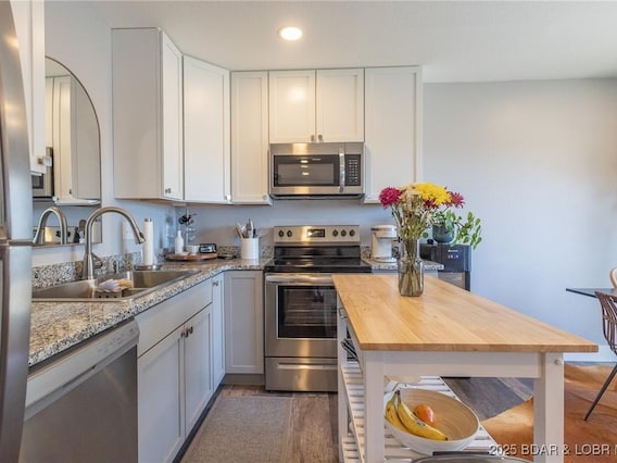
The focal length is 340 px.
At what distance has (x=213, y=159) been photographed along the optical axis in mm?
2644

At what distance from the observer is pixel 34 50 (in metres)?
0.96

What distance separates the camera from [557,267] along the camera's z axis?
310cm

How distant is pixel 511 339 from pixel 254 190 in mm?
2268

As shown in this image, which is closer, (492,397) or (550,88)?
(492,397)

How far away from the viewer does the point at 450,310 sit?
3.69ft

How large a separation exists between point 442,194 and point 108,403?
1.32 metres

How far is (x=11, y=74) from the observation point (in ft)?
1.56

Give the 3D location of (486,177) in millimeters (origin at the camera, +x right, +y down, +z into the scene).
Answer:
(1604, -488, 3107)

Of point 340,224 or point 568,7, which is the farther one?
point 340,224

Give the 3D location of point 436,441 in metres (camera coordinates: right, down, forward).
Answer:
(0.35, 0.57, 0.93)

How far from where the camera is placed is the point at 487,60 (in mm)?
2653

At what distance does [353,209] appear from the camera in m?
3.06

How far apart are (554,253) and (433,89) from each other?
72.1 inches

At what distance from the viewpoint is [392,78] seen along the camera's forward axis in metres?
2.71

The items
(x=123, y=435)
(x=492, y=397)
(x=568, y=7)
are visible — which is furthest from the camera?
(x=492, y=397)

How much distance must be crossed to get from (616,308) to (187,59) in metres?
3.15

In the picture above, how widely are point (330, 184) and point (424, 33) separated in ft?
3.87

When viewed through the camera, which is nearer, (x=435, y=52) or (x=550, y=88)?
(x=435, y=52)

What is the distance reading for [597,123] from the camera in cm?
306

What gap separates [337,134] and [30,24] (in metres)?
2.08

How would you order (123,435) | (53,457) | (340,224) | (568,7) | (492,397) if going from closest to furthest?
(53,457) → (123,435) → (568,7) → (492,397) → (340,224)

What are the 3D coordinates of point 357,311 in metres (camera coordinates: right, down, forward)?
(0.16, 0.26, 1.10)
